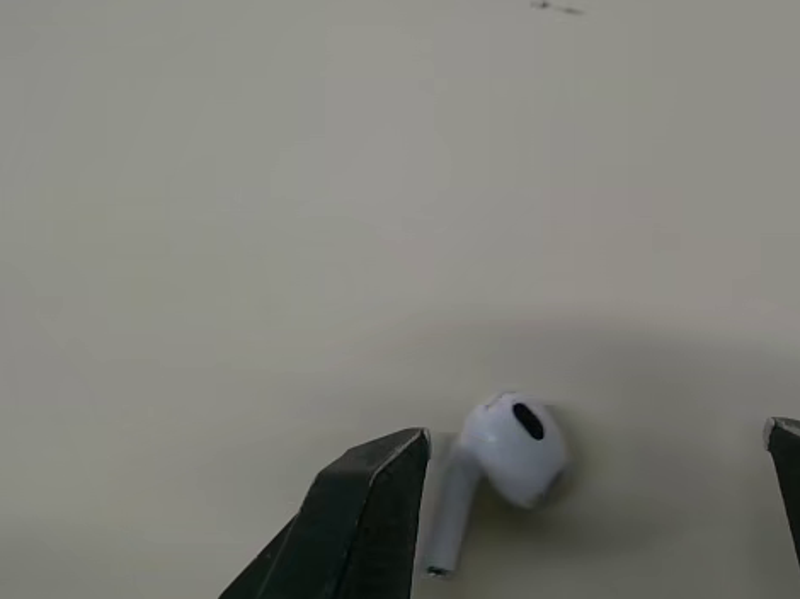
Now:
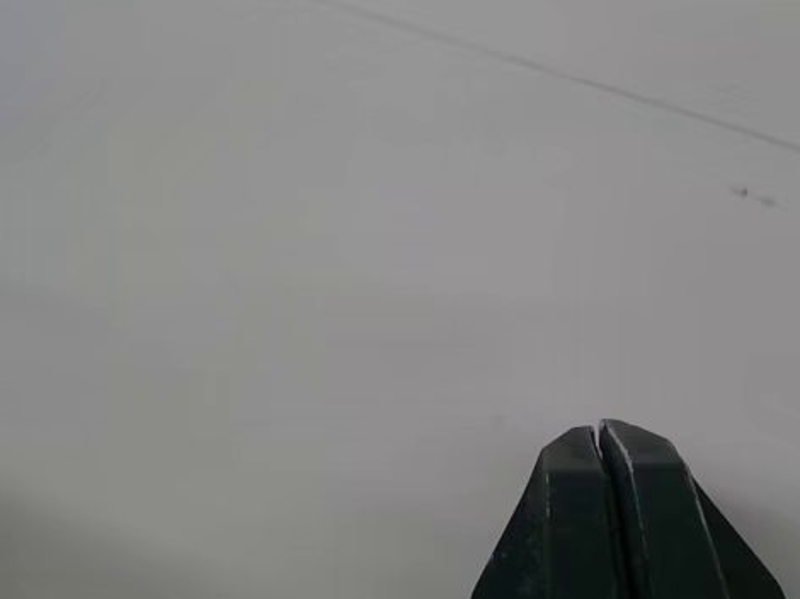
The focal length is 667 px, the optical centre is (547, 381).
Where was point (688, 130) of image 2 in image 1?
out of view
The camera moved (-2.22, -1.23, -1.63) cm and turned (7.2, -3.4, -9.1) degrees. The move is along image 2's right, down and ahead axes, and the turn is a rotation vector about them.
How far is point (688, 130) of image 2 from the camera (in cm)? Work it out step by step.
Same point in image 1: out of view, so can't triangulate
Estimated depth ≈ 19.9 cm
